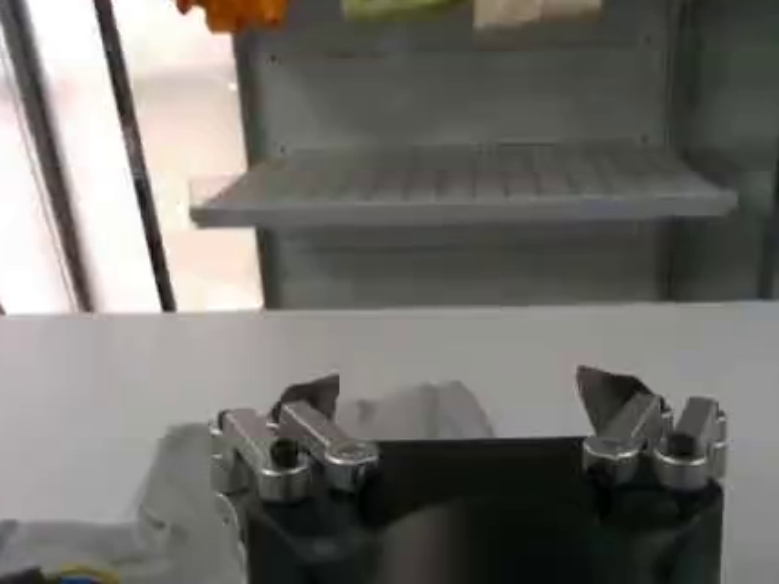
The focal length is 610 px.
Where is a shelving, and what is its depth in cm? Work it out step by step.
Pixel: (537, 181)
Opposite edges: (191, 191), (704, 178)
Apparent size = sqrt((704 - 191)**2 + (191 - 178)**2) = 513 px
Physical size ~ 93.1 cm
Distance from the camera = focal length * physical size / apparent size = 610 * 93.1 / 513 = 110.7 cm
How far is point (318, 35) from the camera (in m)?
1.275
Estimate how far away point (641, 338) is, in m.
0.426
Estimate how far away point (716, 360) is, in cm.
39.3
